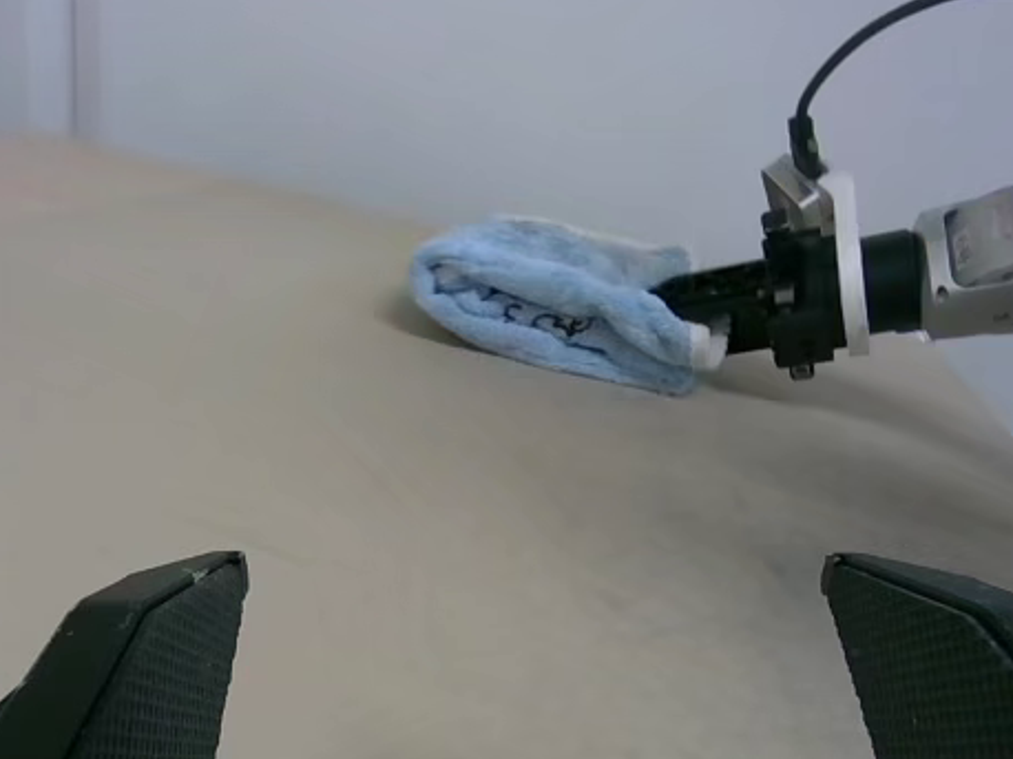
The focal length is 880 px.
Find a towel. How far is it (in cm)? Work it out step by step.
Location: (536, 290)
Edges: (412, 264), (706, 327)
Span in pixels = sqrt((706 - 412)**2 + (327 - 264)**2) = 301 px
Real span ~ 14.0 cm
Distance = focal length * real span / span in pixels = 880 * 14.0 / 301 = 40.9 cm
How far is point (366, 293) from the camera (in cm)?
46.5
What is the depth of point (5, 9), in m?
0.74
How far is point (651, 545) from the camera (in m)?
0.28
